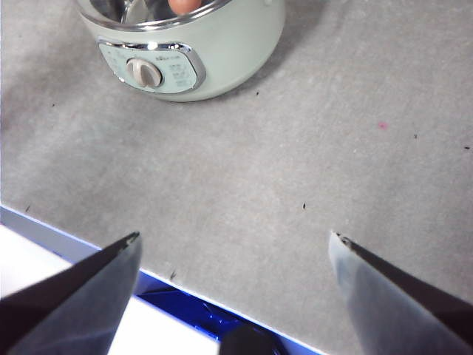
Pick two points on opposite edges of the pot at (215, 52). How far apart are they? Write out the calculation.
True size ≈ 20.0 cm
Edges: (100, 51), (273, 51)
Size in the image = 273 − 100 = 173 px
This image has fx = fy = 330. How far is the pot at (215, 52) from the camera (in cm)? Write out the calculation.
Distance from the camera = focal length × true size / size in the image = 330 × 20.0 / 173 = 38.2 cm
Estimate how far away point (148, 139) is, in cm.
43.4
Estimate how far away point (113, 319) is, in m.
0.106
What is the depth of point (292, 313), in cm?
32.6
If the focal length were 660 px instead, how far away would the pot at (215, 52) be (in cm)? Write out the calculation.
Distance from the camera = focal length × true size / size in the image = 660 × 20.0 / 173 = 76.3 cm
